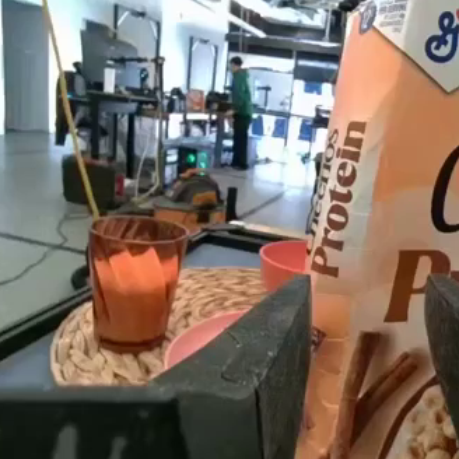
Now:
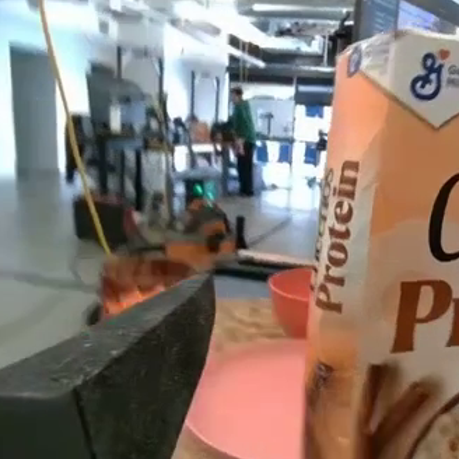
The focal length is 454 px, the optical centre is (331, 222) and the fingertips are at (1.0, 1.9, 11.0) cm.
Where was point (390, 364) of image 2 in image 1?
[382, 332]
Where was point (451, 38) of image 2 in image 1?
out of view
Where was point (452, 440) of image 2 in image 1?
[438, 412]
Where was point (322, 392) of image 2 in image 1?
[313, 357]
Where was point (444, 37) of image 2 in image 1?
out of view
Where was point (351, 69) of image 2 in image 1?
[364, 26]
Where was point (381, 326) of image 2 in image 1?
[376, 294]
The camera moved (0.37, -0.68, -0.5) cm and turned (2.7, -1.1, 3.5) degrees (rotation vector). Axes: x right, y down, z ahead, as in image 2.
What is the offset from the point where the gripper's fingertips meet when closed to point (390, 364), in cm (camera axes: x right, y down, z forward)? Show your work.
In image 1: (382, 332)
Lens distortion: small
With the camera's turn undone = (382, 332) rotated by (-2.7, 1.1, -3.5) degrees = (399, 352)
Parallax in y = 352 - 364 = -12 px
Pixels from centre = 352 - 222 = 130 px
Depth = (focal length * move down - pixels from centre * move ahead) / parallax = (454 * (-0.68) - 130 * (-0.5)) / (-12) = (-308.72 - (-65)) / (-12) = -243.72 / (-12) = 20.3 cm
Right of the camera = (x - centre x) * depth / focal length = (390 - 331) * 20.3 / 454 = 2.6 cm
Down from the camera = (y - centre y) * depth / focal length = (364 - 222) * 20.3 / 454 = 6.3 cm
Offset = (right, down, depth) - fingertips = (2.6, 6.3, 20.3) - (1.0, 1.9, 11.0) = (1.6, 4.4, 9.3) cm
Between the fingers? no
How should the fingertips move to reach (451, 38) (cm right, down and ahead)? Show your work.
In image 1: out of view, so can't triangulate
Depth ~ 17.3 cm
Right of the camera = (x - centre x) * depth / focal length = (451 - 331) * 17.3 / 454 = 4.6 cm
Down from the camera = (y - centre y) * depth / focal length = (38 - 222) * 17.3 / 454 = -7.0 cm
Offset = (right, down, depth) - fingertips = (4.6, -7.0, 17.3) - (1.0, 1.9, 11.0) = (3.6, -8.9, 6.3) cm
Between the fingers? no
